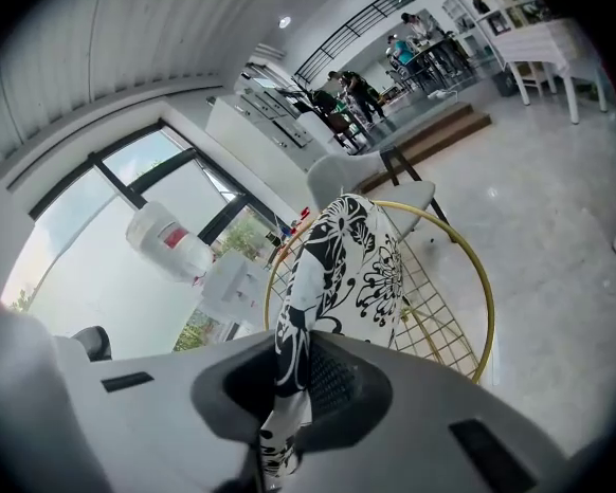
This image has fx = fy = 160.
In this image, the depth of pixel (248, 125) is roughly 116.2 centimetres.
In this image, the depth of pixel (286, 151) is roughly 131.6 centimetres.
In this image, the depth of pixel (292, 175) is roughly 143.9 centimetres.
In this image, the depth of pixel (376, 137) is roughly 233.7 centimetres.
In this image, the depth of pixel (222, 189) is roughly 168.1 centimetres.
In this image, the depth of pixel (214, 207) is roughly 153.7 centimetres.
